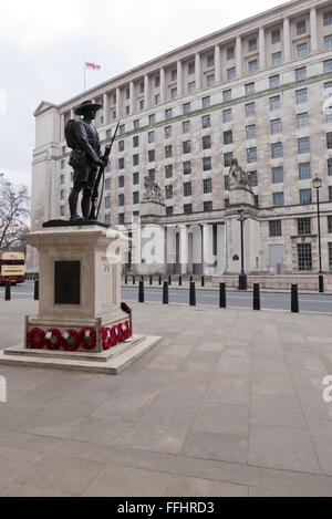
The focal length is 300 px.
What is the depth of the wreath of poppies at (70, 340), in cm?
512.9
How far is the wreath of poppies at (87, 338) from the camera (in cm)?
507.0
